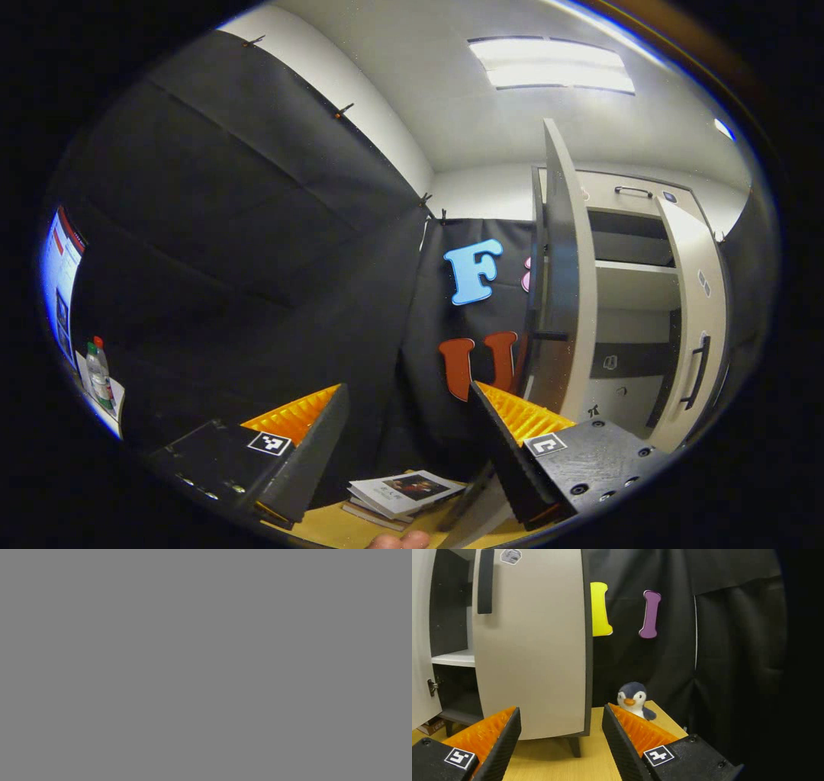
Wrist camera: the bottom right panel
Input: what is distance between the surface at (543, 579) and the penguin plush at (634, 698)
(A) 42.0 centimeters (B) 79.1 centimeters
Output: (A)
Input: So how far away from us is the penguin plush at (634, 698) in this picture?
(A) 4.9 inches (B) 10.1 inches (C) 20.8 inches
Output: (C)
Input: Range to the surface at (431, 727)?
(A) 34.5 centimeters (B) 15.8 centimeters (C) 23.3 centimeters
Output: (A)
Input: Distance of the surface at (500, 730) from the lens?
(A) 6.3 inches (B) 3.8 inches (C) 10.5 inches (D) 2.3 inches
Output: (B)
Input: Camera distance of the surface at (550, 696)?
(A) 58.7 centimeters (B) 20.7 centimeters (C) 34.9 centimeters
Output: (C)
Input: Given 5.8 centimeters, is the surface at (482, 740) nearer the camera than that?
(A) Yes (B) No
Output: (B)
